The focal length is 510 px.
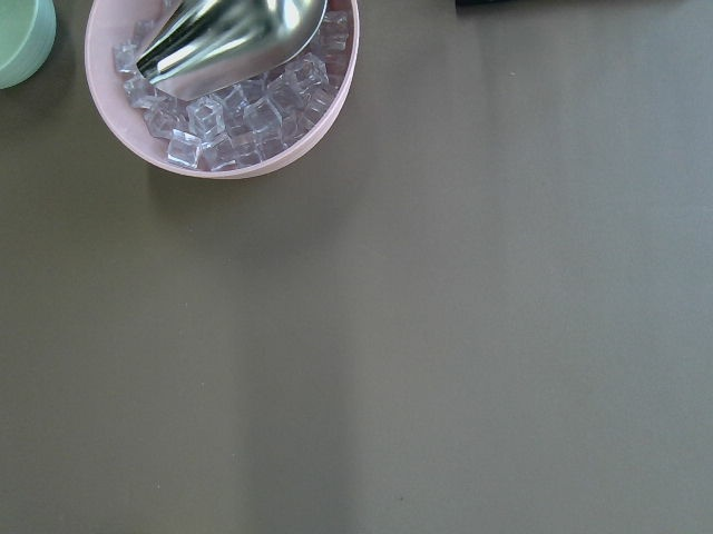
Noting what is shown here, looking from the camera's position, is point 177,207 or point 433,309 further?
point 177,207

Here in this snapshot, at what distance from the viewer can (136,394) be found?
44.4cm

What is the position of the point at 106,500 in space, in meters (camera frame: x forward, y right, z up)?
(0.440, -0.215, -0.201)

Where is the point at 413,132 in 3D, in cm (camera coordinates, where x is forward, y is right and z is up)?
(43.5, 4.7, 11.2)

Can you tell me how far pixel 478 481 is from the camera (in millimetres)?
408

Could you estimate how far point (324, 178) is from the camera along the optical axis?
1.446 feet

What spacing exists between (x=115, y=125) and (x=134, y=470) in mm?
285

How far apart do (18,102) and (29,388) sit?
264 millimetres

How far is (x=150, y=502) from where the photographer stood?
435mm

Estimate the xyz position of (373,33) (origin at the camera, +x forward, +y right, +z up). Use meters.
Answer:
(0.447, 0.014, 0.201)

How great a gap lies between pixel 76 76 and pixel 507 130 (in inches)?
15.43

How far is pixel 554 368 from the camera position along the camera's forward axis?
0.408 metres

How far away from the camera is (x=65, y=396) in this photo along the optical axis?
1.480 feet

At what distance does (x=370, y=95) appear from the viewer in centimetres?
44.3

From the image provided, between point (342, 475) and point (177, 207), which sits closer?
point (342, 475)

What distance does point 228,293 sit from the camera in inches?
17.41

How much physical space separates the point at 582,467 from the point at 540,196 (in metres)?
0.217

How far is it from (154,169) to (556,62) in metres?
0.357

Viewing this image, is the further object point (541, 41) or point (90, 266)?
point (90, 266)

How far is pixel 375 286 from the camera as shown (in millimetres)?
429

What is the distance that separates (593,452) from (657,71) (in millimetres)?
310
